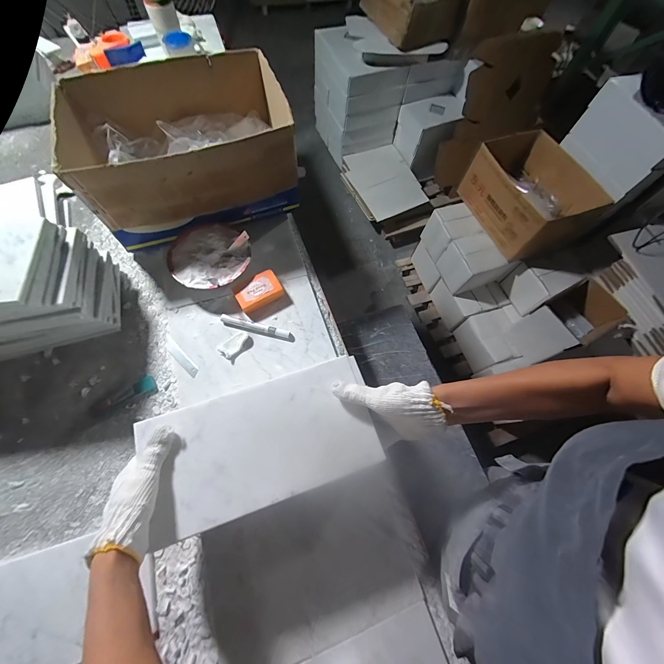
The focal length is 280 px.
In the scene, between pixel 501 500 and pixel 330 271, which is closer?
pixel 501 500

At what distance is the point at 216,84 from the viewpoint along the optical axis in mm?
659

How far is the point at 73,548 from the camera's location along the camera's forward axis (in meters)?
0.438

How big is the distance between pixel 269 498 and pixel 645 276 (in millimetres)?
1372

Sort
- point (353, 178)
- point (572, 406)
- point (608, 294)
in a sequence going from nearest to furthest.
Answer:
point (572, 406) → point (608, 294) → point (353, 178)

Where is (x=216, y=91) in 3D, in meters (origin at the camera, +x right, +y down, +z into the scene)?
(-0.276, -0.572, 0.670)

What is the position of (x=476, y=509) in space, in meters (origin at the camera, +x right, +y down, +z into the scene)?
(0.205, 0.252, 0.399)

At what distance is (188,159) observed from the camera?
501mm

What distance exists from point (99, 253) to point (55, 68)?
2.998 feet

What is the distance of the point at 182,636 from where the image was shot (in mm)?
410

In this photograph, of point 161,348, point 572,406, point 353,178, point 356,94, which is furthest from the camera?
point 353,178

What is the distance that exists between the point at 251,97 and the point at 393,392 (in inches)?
30.91

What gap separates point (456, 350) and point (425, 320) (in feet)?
0.681

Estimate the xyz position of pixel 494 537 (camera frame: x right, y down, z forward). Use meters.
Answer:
(0.200, 0.253, 0.347)

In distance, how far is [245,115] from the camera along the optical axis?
720mm

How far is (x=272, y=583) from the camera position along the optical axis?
43.2 centimetres

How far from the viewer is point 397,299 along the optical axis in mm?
1503

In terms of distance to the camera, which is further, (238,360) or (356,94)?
(356,94)

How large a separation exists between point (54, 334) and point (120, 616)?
494mm

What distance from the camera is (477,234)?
1.155 meters

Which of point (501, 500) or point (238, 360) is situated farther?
point (238, 360)

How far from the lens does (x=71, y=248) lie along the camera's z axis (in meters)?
0.473

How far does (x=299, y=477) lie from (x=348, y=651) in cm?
28.0
